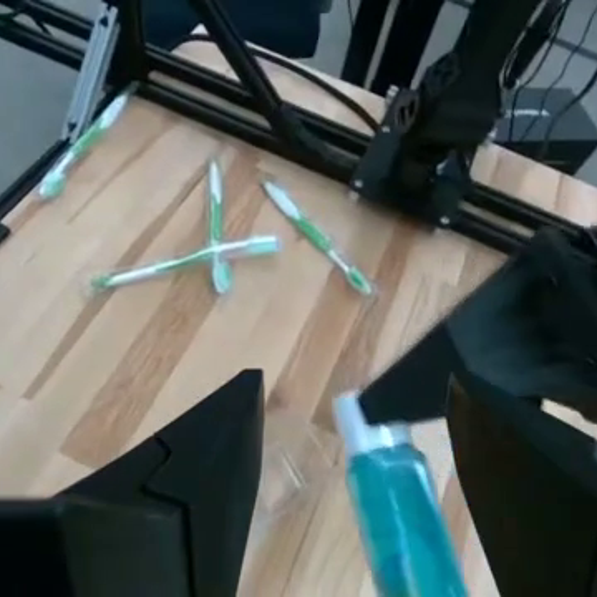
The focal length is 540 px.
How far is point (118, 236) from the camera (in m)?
0.548
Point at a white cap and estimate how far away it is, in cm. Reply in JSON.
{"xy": [365, 438], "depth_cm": 16.8}
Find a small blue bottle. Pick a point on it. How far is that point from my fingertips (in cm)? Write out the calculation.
Where the fingertips would meet: at (357, 392), depth ≈ 10.9 cm
Small blue bottle: at (407, 539), depth ≈ 15.6 cm
Ahead = object depth - fingertip depth = 15.6 - 10.9 = 4.7 cm
Right of the fingertips ≈ 1.9 cm
Down from the fingertips ≈ 5.1 cm
Total distance = sqrt(ahead^2 + right^2 + down^2) = sqrt(4.7^2 + 1.9^2 + 5.1^2) = 7.2 cm
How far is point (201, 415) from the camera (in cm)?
8.3
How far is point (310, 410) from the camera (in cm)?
48.7
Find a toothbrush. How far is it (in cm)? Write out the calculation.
Position in the image: (281, 198)
Opposite edges: (264, 181), (370, 294)
Size in pixels = sqrt((370 - 264)^2 + (294 - 181)^2) = 155 px
Physical size ≈ 17.9 cm
Depth = focal length * physical size / size in pixels = 540 * 17.9 / 155 = 62.4 cm
